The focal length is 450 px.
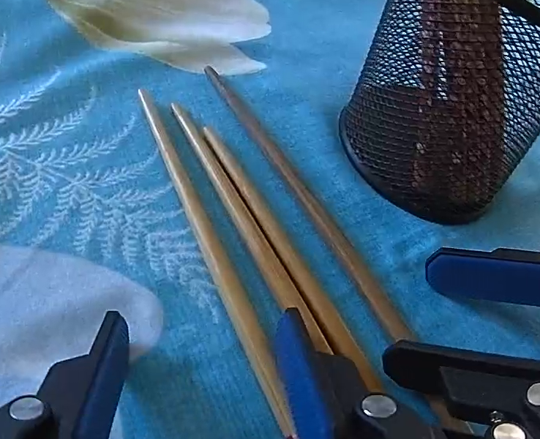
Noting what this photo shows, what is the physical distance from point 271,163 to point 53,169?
3.25 inches

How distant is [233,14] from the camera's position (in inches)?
9.04

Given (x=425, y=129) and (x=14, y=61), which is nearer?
(x=425, y=129)

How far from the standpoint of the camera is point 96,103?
17.3cm

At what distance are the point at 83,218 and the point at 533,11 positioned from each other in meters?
0.153

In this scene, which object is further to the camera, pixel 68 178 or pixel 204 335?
pixel 68 178

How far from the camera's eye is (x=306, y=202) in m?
0.164

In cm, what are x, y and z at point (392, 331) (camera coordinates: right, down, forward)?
(4.1, 3.6, 14.0)

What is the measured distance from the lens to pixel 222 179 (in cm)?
16.2

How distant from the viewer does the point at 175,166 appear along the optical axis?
162mm

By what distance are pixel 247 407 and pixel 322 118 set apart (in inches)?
4.96

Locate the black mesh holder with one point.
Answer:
(467, 102)

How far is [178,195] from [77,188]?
3.6 centimetres

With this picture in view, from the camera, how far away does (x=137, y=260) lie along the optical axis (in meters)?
0.137

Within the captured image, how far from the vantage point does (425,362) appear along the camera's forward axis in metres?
0.117

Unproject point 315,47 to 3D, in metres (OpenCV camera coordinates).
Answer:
(0.026, -0.091, 0.227)

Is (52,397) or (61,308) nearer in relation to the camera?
(52,397)

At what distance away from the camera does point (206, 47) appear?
0.207 m
